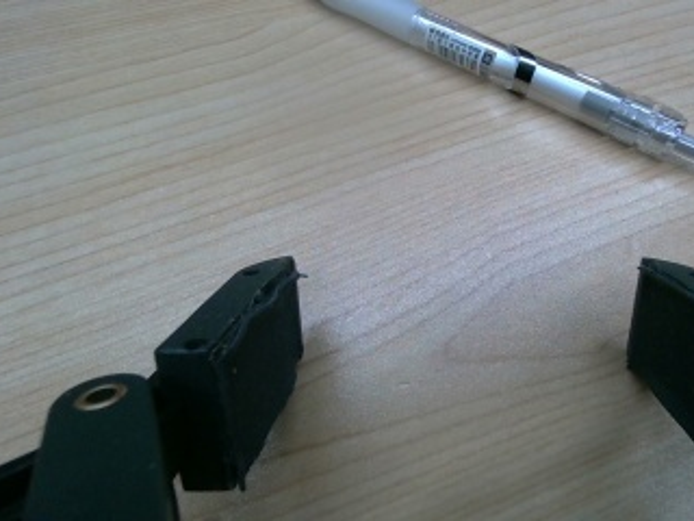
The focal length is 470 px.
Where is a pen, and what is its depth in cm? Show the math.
Pixel: (643, 124)
Edges: (515, 92), (530, 56)
Size in the image = √((530 − 515)² + (92 − 56)²) = 39 px
Real size ≈ 1.1 cm
Distance from the camera = focal length × real size / size in the image = 470 × 1.1 / 39 = 13.3 cm
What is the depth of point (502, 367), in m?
0.102
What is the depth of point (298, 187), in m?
0.125
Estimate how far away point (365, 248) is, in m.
0.116
